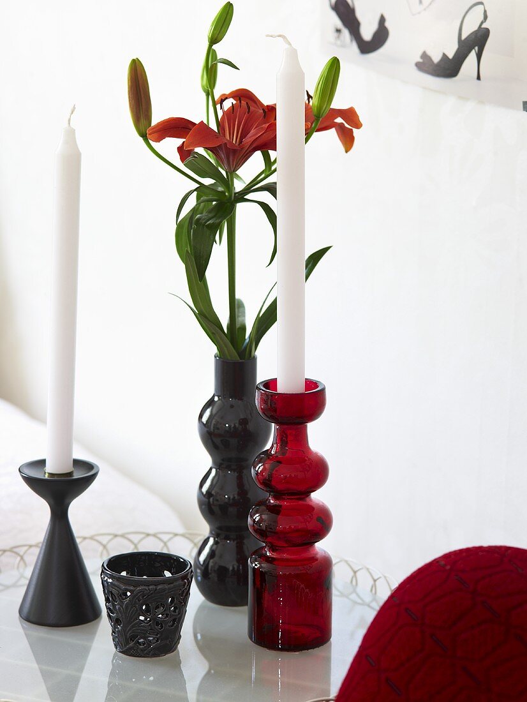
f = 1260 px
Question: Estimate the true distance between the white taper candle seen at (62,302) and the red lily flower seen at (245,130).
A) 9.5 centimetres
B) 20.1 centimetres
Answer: B

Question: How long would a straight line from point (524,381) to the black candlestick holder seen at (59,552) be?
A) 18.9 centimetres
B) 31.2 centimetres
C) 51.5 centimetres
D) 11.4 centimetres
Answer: C

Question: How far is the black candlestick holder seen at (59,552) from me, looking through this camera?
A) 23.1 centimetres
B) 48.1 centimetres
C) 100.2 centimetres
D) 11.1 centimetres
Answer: C

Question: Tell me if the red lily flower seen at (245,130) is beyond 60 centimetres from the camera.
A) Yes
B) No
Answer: A

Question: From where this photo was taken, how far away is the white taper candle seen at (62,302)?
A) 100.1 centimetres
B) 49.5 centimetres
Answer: A

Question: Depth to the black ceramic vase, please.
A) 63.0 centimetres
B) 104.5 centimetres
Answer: B

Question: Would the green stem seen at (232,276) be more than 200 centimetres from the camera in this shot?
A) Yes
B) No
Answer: B

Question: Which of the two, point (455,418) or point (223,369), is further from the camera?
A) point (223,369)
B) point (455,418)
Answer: B

